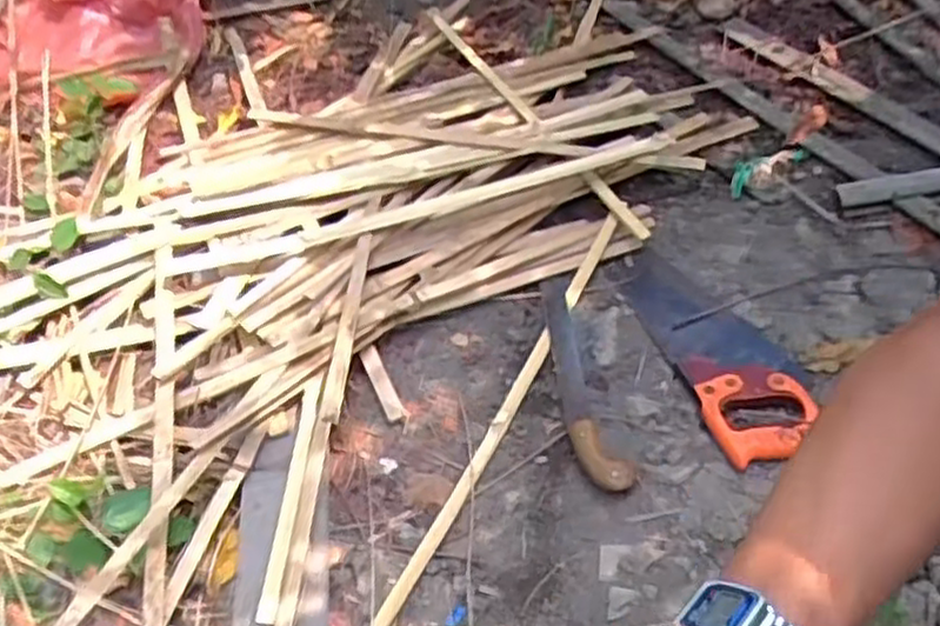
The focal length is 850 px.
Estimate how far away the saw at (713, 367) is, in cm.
99.4
